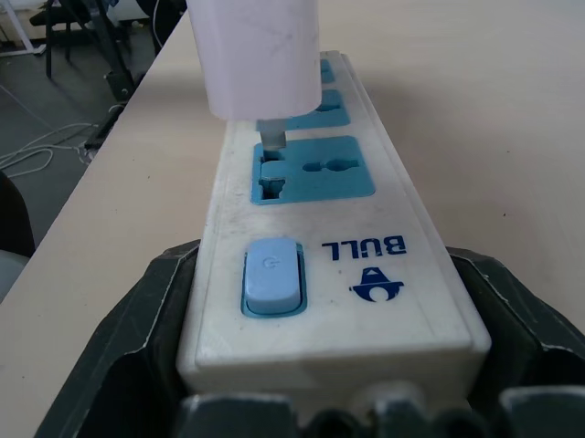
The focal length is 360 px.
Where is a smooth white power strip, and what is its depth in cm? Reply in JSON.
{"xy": [387, 315], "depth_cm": 6.4}
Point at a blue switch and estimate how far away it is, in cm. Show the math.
Pixel: (271, 280)
Edge pixels: (244, 279), (299, 273)
Apparent span = √((299 - 244)² + (279 - 273)²) = 55 px
Real span ≈ 1.1 cm
Distance from the camera = focal length · real span / apparent span = 360 · 1.1 / 55 = 7.2 cm
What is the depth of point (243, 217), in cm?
8.7
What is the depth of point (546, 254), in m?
0.126
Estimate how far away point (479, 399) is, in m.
0.067
